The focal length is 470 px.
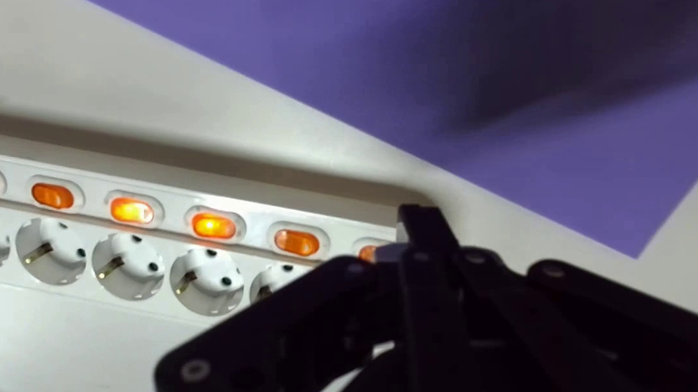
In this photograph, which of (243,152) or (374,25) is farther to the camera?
(243,152)

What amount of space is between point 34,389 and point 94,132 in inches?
7.75

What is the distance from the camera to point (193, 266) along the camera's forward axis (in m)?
0.253

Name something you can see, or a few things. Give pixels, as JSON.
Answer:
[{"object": "end switch", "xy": [366, 252]}]

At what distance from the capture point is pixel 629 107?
9.22 inches

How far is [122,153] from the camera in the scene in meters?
0.263

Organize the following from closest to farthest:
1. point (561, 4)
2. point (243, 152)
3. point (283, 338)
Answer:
point (283, 338)
point (561, 4)
point (243, 152)

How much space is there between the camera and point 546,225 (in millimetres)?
258

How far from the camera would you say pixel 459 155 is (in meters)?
0.248

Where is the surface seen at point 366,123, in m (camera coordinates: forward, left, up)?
(0.246, -0.009, 0.038)

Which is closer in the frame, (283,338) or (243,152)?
(283,338)

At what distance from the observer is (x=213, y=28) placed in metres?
0.235

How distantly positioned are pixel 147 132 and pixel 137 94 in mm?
21

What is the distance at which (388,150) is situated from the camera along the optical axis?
0.250 m

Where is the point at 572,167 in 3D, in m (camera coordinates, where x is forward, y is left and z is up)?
(0.246, -0.114, 0.015)

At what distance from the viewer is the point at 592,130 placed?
239 mm

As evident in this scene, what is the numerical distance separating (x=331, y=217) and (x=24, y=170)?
0.152 meters
